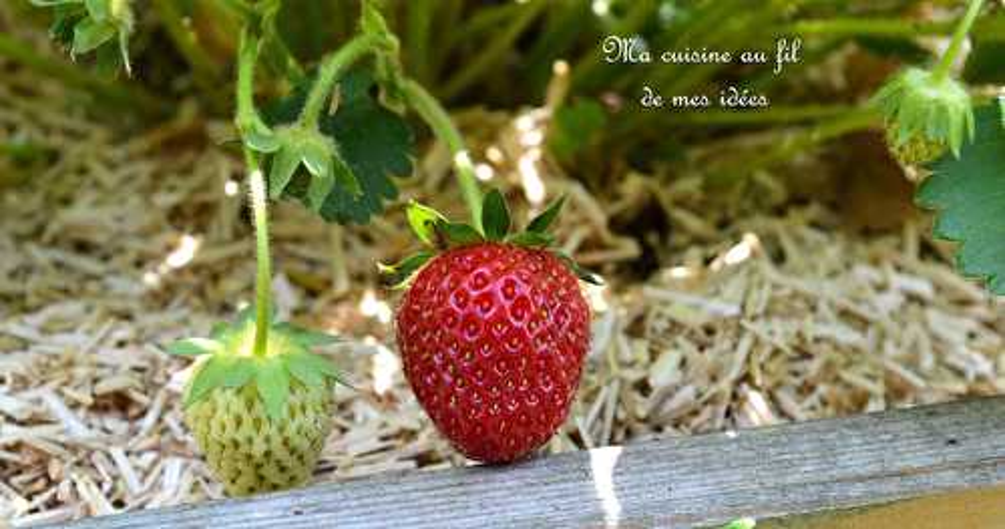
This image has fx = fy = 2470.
Tell me if the green leaf at (356,147) is wider than 11 mm.
yep
Could you tell me the width of the plant stem at (256,196), in millimetres? Roughly is fine. Just the number.
3
Any idea how wide the ripe red strawberry at (493,334) is, in millimetres? Roughly is fine. Just the number.
30
